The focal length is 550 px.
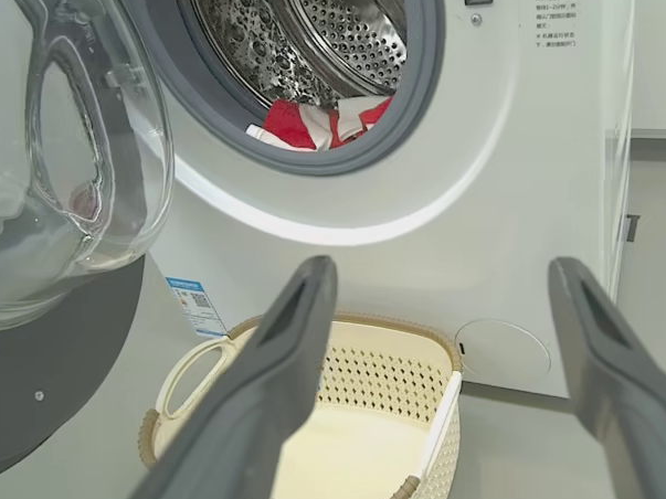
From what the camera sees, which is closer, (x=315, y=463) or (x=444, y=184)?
(x=444, y=184)

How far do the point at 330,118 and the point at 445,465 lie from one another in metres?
0.389

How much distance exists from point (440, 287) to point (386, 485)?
23.2 cm

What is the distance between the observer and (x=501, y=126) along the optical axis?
44.7 cm

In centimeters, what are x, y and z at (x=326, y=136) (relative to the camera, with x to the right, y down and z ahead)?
(-0.6, -12.3, 60.2)

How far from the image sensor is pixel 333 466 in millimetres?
647

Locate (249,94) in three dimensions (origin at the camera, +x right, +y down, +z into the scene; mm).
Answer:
(-92, -176, 643)

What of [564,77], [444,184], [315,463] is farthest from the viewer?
[315,463]

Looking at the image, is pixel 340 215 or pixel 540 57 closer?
pixel 540 57

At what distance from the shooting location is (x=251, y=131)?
2.022 feet

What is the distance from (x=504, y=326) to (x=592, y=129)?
246mm

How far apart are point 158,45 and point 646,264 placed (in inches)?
29.09

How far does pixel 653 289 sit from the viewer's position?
754mm

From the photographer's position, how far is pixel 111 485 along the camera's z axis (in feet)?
2.347

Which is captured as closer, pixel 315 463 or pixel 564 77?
pixel 564 77

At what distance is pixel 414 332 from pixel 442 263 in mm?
92

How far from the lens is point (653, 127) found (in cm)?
96.9

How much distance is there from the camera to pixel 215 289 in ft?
2.535

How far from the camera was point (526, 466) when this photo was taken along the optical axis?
0.581 metres

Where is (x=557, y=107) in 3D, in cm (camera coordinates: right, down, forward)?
(17.7, -11.4, 41.5)

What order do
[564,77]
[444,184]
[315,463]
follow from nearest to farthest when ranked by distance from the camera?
[564,77], [444,184], [315,463]

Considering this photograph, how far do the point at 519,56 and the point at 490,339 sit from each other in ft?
1.043

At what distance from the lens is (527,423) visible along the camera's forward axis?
0.628 metres
